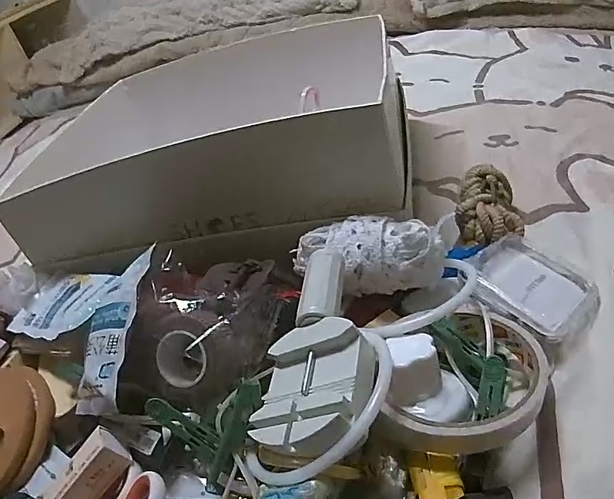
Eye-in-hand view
<question>Do you think point (31, 156) or point (246, 342) is closer to the camera?</question>
<answer>point (246, 342)</answer>
<question>Is it point (580, 315) or point (184, 87) that's farther from the camera?</question>
<answer>point (184, 87)</answer>
<question>Depth reading at point (392, 173)?</question>
<answer>approximately 0.263 m</answer>
